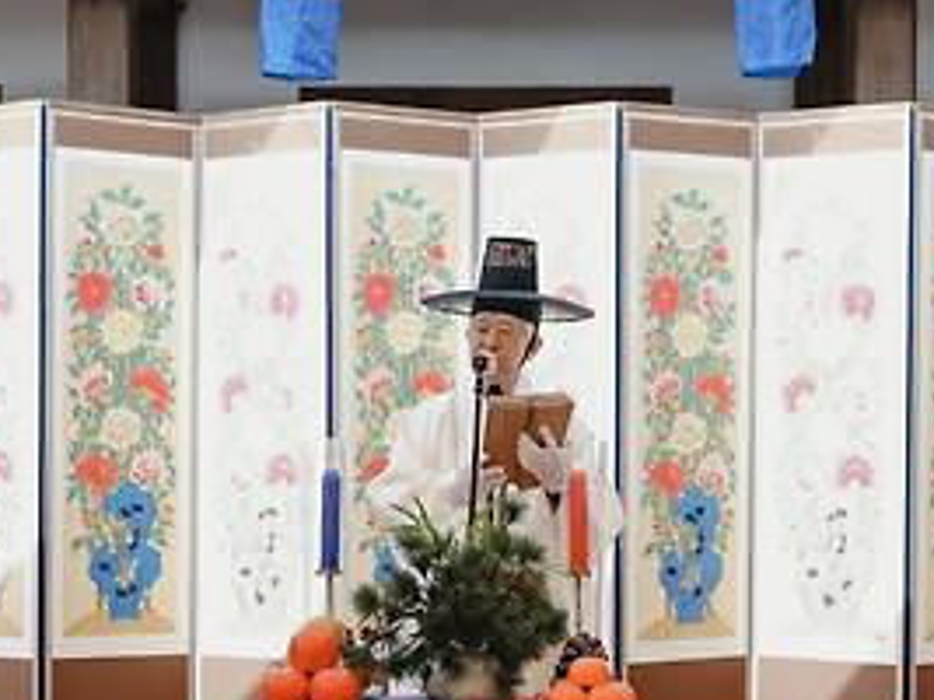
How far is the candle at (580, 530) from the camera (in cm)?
401.6
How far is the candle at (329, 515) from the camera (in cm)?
383.0
